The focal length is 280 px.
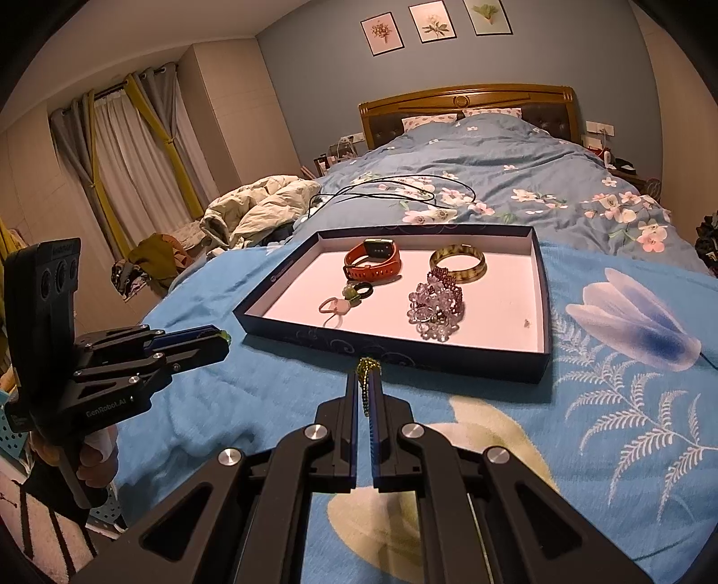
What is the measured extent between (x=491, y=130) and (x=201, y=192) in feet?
8.268

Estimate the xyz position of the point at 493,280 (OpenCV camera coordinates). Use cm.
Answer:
(13.2, -3.1, 25.2)

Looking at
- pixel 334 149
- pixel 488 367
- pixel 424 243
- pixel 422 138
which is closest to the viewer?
pixel 488 367

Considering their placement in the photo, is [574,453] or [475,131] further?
[475,131]

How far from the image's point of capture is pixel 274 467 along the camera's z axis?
0.062 meters

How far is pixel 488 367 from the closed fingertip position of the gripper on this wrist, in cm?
9.2

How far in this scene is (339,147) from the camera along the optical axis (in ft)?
7.646

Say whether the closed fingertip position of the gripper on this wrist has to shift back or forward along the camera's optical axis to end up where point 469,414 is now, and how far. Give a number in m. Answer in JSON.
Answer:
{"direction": "forward", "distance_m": 0.030}

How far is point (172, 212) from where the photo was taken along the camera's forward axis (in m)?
2.045

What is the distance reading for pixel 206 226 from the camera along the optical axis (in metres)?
0.744

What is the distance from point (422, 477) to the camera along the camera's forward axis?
6.4cm

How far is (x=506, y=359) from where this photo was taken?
15.6 cm

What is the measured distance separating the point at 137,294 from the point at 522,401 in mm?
2238

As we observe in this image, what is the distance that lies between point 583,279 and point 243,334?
0.378 metres

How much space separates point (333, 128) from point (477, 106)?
4.662 ft

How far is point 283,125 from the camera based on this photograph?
2.414 meters

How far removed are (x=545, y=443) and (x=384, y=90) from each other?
2.607 m

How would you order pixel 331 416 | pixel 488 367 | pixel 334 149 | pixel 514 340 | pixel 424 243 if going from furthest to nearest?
pixel 334 149, pixel 424 243, pixel 514 340, pixel 488 367, pixel 331 416

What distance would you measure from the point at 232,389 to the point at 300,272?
0.190m

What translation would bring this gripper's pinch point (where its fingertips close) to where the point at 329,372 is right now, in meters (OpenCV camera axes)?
(-0.027, 0.014, 0.094)

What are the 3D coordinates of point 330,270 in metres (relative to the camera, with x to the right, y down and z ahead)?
(-0.040, -0.053, 0.355)

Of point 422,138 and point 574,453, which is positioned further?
point 422,138

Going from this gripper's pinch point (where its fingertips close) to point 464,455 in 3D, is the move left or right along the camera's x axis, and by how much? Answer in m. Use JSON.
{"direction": "right", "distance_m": 0.030}

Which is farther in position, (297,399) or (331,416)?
(297,399)

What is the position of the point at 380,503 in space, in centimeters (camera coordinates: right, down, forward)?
(1.2, 11.1, 13.1)

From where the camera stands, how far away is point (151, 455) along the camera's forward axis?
7.23 inches

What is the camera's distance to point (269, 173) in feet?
8.003
